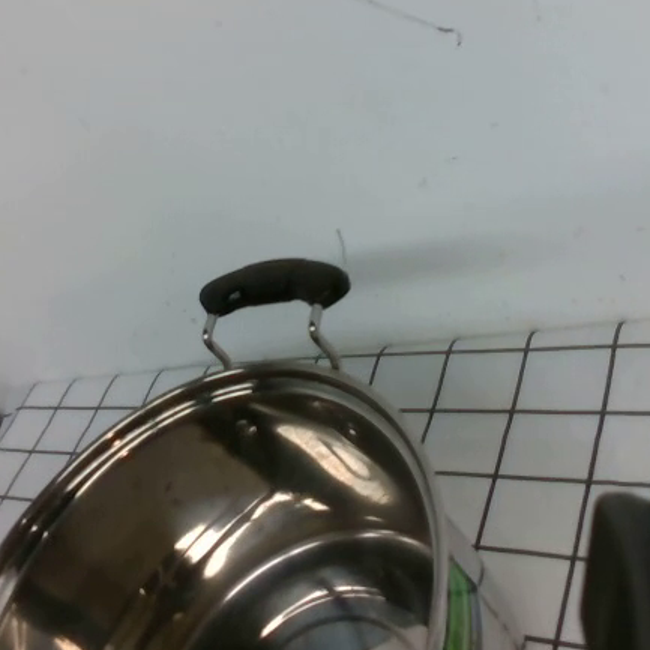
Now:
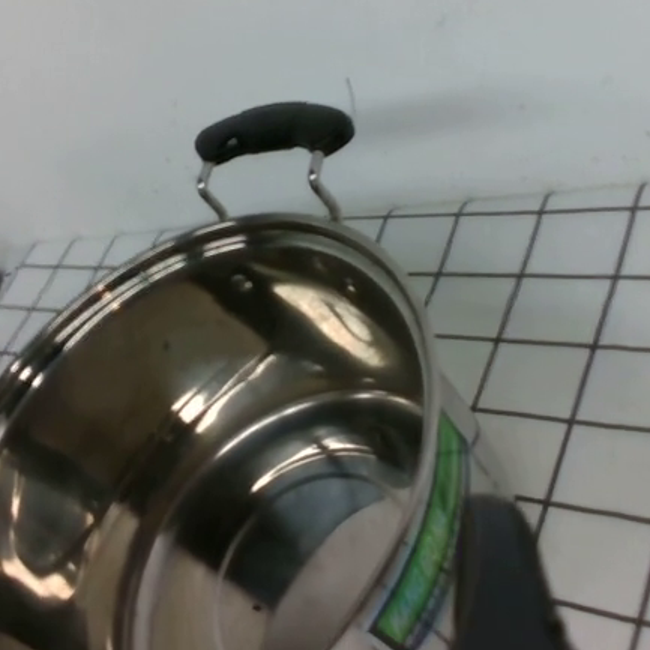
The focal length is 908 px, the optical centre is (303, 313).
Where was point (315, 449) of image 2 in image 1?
[323, 591]
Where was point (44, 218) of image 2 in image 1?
[45, 361]
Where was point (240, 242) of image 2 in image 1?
[246, 388]
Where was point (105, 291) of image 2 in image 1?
[115, 439]
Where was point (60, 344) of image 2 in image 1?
[71, 493]
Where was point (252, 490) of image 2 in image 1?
[261, 635]
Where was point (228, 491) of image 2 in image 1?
[237, 638]
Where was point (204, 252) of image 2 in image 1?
[212, 398]
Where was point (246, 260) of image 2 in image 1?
[249, 402]
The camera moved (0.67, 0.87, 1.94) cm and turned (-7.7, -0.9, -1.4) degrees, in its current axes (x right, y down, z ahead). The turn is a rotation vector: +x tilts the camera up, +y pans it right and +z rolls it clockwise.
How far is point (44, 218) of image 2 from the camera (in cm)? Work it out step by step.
Match in image 1: (45, 361)
Lens distortion: small
Without the rotation = (45, 361) rotated by (7.7, 0.9, 1.4) degrees = (60, 233)
Parallax in x = 60 - 44 = 16 px
Pixels from centre = 60 - 303 = -243 px
Depth = (focal length * move right - pixels from centre * move ahead) / parallax = (908 * 0.67 - (-243) * 1.94) / 16 = (608.36 - (-471.42)) / 16 = 1079.78 / 16 = 67.5 cm
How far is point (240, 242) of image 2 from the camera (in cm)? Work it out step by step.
Match in image 1: (246, 388)
Lens distortion: small
Without the rotation = (246, 388) rotated by (7.7, 0.9, 1.4) degrees = (260, 265)
Parallax in y = 265 - 242 = 23 px
Pixels from centre = 265 - 313 = -48 px
Depth = (focal length * move down - pixels from centre * move ahead) / parallax = (908 * 0.87 - (-48) * 1.94) / 23 = (789.96 - (-93.12)) / 23 = 883.08 / 23 = 38.4 cm
